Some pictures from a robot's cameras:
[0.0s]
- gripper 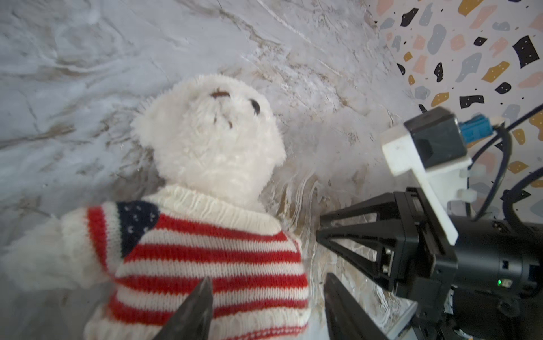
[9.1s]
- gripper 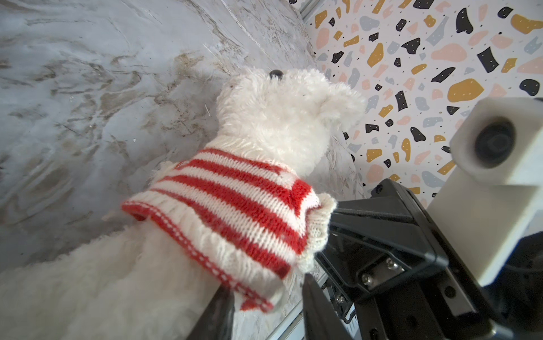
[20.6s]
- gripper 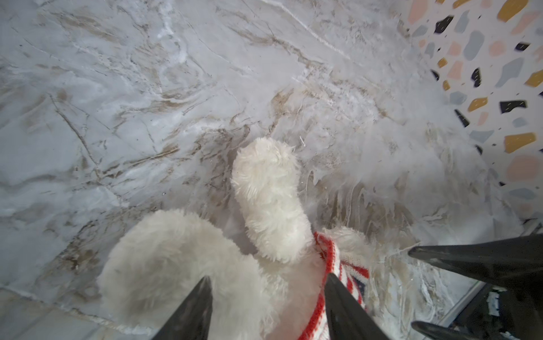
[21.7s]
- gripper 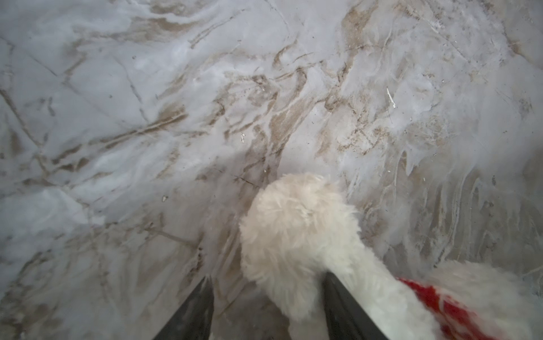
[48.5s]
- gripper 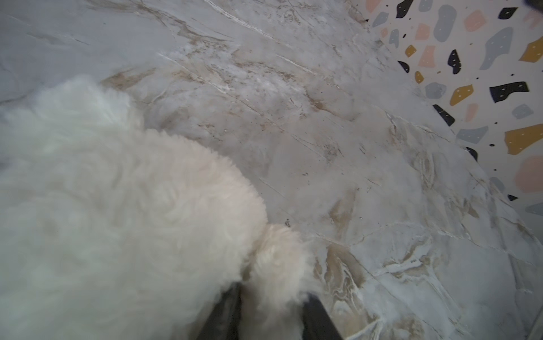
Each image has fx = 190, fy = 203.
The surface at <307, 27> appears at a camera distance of 35 cm.
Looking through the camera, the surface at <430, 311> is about 19 cm away.
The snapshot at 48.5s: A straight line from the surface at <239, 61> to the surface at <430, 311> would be 34 cm long.
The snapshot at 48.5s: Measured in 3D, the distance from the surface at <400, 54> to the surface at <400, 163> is 35 cm.
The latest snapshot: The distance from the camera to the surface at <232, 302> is 7 cm.
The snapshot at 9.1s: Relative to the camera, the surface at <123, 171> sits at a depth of 19 cm.
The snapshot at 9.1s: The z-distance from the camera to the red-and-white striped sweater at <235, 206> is 10 cm.
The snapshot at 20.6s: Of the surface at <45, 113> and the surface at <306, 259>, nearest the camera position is the surface at <306, 259>.
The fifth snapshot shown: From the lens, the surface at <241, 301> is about 8 cm away.
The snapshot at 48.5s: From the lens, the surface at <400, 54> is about 46 cm away.
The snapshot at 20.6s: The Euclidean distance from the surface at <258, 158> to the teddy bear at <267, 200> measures 3 cm.
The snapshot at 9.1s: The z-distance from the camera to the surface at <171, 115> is 24 cm.
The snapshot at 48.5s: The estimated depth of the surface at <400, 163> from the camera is 27 cm.
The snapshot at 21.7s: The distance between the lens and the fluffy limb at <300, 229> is 9 cm.
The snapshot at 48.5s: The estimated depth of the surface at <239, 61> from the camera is 25 cm.
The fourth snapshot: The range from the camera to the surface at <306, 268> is 9 cm.
